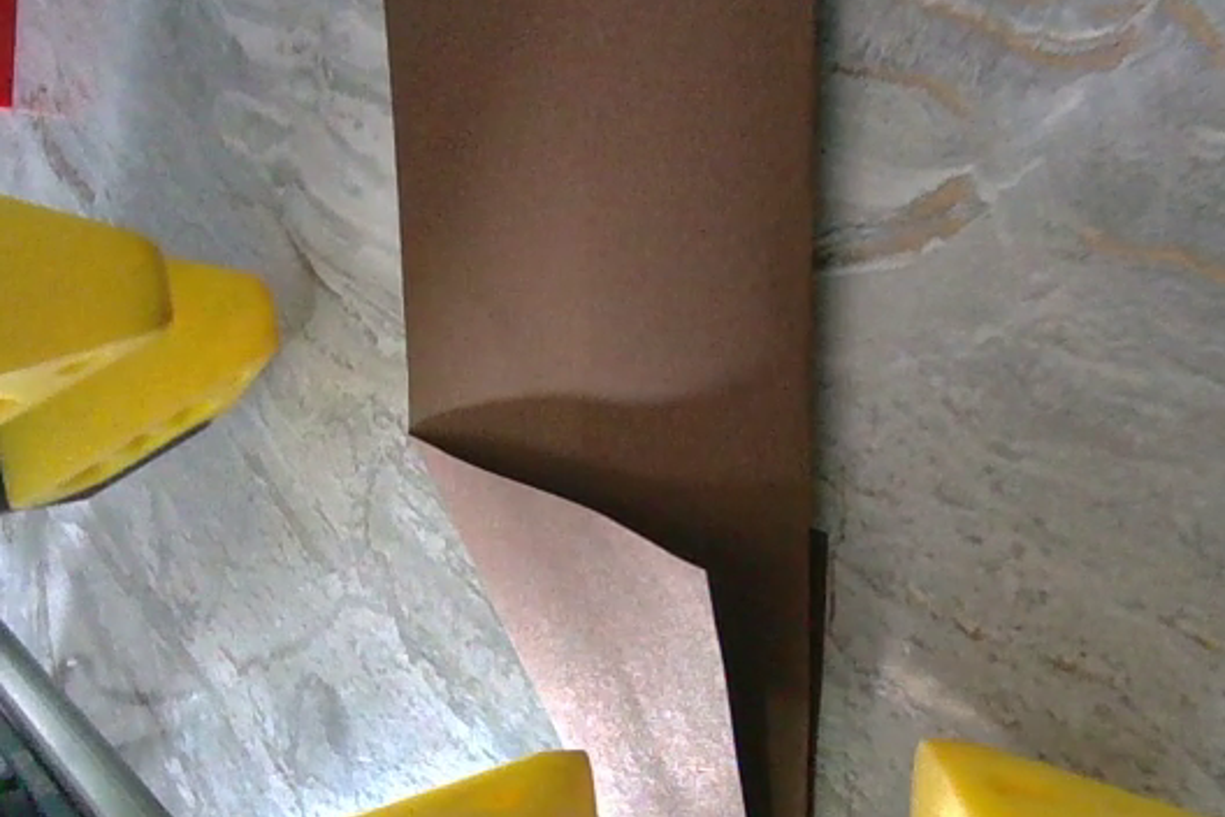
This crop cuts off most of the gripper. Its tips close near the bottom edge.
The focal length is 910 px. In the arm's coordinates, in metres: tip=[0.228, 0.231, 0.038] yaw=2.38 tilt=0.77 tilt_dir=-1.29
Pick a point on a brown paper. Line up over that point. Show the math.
Brown paper: at (606, 49)
Where the gripper would land: (880, 720)
Offset right in the image: about -0.039 m
Offset up in the image: about 0.089 m
Image right, in the arm's axes = (cos(yaw), sin(yaw)) = (cos(2.38), sin(2.38)) = (-0.724, 0.690)
Image up, in the arm's axes = (-sin(yaw), cos(yaw)) = (-0.690, -0.724)
Move = offset right * image right + offset up * image up = -0.039 * (-0.724, 0.690) + 0.089 * (-0.690, -0.724) = (-0.033, -0.091) m
Goal = tip + move = (0.228, 0.231) + (-0.033, -0.091) = (0.195, 0.140) m
Length of the move = sqrt((-0.033)^2 + (-0.091)^2) = 0.097 m
Lined up before moving (within 0.02 m)? 0.097 >= 0.02, so no
